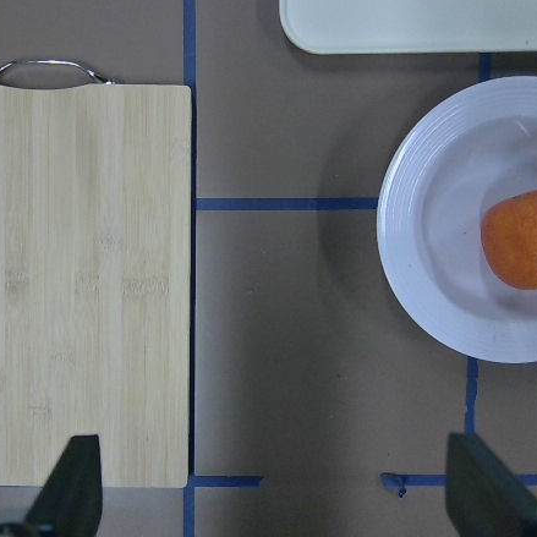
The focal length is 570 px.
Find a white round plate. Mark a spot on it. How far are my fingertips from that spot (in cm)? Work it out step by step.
Where the fingertips would meet: pixel (268, 448), depth ≈ 16.0 cm
White round plate: pixel (505, 138), depth ≈ 44.6 cm
Ahead = object depth − fingertip depth = 44.6 − 16.0 = 28.6 cm
Right of the fingertips ≈ 20.8 cm
Down from the fingertips ≈ -14.0 cm
Total distance = √(ahead² + right² + down²) = √(28.6² + 20.8² + (-14.0)²) = 38.0 cm
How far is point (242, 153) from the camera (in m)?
0.462
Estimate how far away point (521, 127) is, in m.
0.441
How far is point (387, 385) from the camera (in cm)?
47.9
